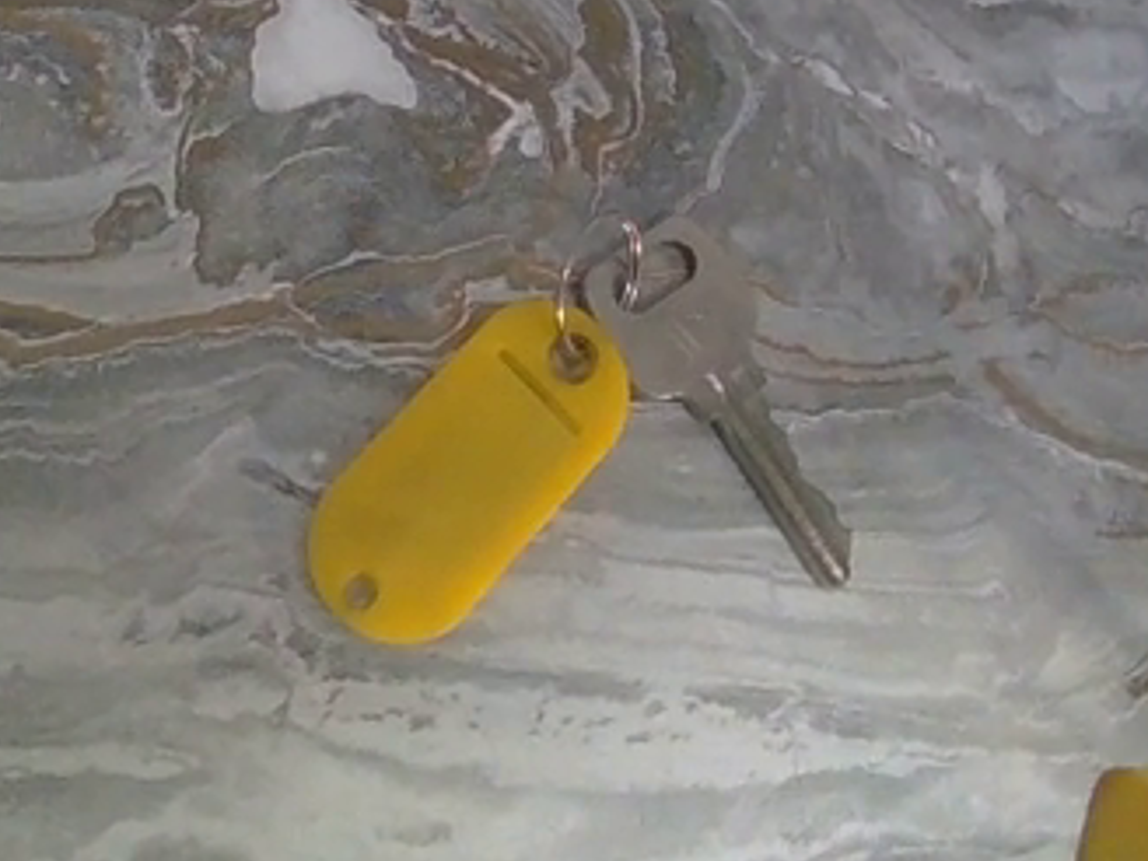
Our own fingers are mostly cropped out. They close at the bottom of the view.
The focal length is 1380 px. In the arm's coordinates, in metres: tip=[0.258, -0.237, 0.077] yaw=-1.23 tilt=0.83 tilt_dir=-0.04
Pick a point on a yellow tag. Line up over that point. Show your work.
Yellow tag: at (435, 509)
Going straight down, the gripper lands at: (240, 825)
Gap right in the picture ≈ 0.021 m
Gap up in the picture ≈ 0.035 m
Picture right, in the arm's axes = (cos(yaw), sin(yaw)) = (cos(-1.23), sin(-1.23)) = (0.334, -0.942)
Picture up, in the arm's axes = (-sin(yaw), cos(yaw)) = (0.942, 0.334)
Move = gap right × picture right + gap up × picture up = 0.021 × (0.334, -0.942) + 0.035 × (0.942, 0.334) = (0.040, -0.008) m
Target = tip + move = (0.258, -0.237) + (0.040, -0.008) = (0.298, -0.245) m
Distance to move = √(0.040² + (-0.008)²) = 0.041 m
Already lined up (within 0.02 m)? 0.041 ≥ 0.02, so no
